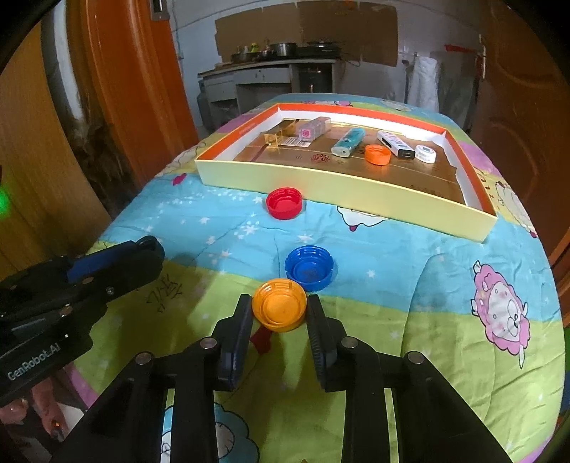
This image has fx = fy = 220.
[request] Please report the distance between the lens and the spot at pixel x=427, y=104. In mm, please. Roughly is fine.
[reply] About 929 millimeters
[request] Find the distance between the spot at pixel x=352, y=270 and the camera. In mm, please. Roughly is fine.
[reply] About 142 millimeters
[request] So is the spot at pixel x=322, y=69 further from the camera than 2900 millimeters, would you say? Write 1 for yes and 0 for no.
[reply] 0
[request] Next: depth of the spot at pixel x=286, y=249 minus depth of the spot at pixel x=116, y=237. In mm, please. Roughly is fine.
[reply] About -29 millimeters
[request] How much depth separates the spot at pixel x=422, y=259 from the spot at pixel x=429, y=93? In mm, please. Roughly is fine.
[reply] About 730 millimeters
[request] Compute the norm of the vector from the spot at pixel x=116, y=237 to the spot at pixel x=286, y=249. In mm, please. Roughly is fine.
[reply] About 185 millimeters
